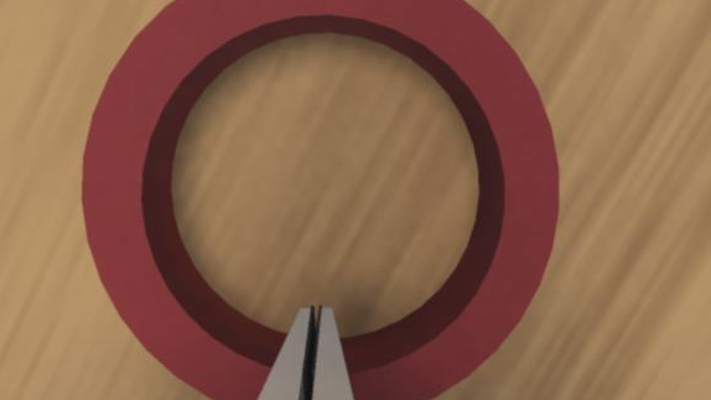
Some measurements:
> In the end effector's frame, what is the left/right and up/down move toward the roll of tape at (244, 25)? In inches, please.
0.5 left, then 2.4 up
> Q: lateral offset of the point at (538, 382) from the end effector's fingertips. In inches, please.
2.2 right
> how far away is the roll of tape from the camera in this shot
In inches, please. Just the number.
4.8
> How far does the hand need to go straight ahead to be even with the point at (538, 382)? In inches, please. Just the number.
0.8
